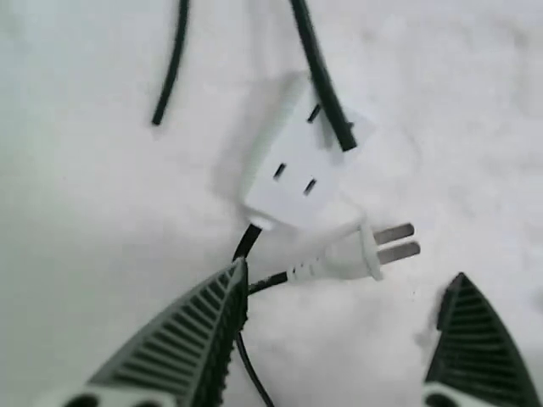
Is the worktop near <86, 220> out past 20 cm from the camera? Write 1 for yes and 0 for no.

0

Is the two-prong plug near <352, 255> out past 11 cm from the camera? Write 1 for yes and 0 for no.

1

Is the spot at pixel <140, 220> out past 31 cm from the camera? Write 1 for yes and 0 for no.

0

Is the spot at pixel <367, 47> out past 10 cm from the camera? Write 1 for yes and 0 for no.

1

